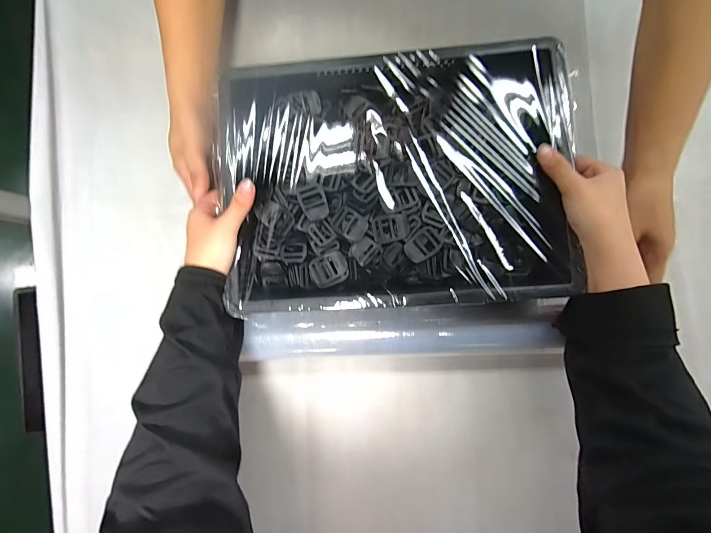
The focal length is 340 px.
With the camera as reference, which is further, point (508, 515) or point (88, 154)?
point (88, 154)

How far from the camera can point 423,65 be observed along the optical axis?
33.0cm

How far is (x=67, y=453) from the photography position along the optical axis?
1.435 feet

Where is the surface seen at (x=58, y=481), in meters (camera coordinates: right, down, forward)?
(-0.377, 0.273, 0.429)

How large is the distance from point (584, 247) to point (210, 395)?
35.0cm

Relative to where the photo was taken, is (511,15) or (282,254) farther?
(511,15)

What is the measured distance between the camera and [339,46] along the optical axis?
450 mm

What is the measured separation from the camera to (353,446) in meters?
0.423

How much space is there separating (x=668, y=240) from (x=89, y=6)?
77.0 centimetres

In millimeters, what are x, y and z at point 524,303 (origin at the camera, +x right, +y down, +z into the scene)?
(186, 41, 373)

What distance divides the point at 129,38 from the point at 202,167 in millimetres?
293

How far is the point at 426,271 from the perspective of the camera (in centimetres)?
35.6

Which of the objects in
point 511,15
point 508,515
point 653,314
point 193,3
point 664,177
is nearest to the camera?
point 653,314

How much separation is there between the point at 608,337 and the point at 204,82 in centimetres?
45.6

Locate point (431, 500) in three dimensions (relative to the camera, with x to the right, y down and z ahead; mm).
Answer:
(93, 288, 417)

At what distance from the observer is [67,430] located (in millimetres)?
440

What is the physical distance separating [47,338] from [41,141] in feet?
0.836

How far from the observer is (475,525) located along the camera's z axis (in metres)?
0.409

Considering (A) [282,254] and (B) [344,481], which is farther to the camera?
(B) [344,481]

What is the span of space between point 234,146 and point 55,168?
30.0 centimetres

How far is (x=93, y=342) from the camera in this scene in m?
0.458

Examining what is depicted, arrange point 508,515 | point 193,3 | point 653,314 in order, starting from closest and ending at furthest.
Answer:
point 653,314
point 193,3
point 508,515

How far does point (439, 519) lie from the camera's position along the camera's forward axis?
414 mm
